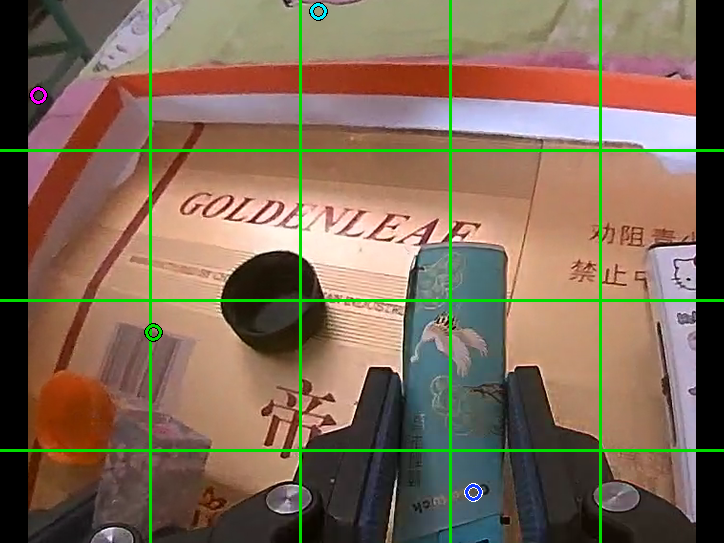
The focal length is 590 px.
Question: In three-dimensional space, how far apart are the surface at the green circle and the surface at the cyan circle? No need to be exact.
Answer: The distance of the surface at the green circle from the surface at the cyan circle is about 182 mm.

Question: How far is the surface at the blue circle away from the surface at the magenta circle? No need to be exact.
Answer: Taking depth into account, the surface at the blue circle and the surface at the magenta circle are 1697 mm apart.

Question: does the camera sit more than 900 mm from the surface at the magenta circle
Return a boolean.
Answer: true

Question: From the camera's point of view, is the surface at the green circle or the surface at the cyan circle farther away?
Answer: Of the surface at the cyan circle and the surface at the green circle, the one sitting further away is the surface at the cyan circle.

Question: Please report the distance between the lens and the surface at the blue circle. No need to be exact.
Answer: The range from the camera to the surface at the blue circle is 110 mm.

